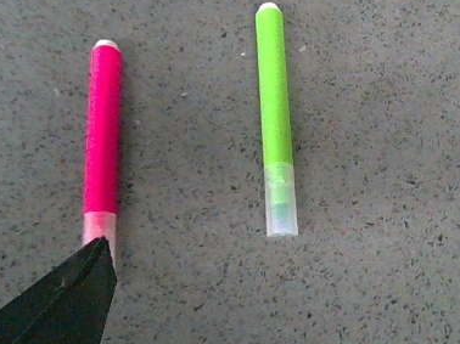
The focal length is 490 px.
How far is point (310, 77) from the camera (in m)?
0.27
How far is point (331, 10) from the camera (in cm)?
28.8
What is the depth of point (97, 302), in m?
0.09
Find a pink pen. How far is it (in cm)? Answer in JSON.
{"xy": [107, 57], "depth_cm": 26.1}
